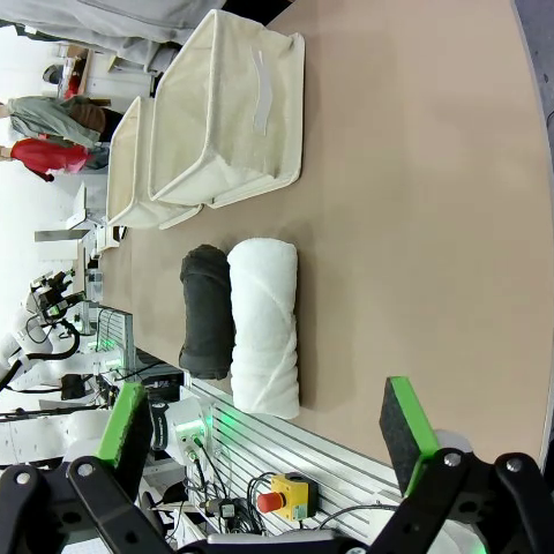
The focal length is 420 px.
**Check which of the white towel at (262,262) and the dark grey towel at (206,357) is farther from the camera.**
The dark grey towel

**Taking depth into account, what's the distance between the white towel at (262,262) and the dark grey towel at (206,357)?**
22 cm

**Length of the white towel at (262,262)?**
20 cm

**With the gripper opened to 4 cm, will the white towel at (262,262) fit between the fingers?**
No

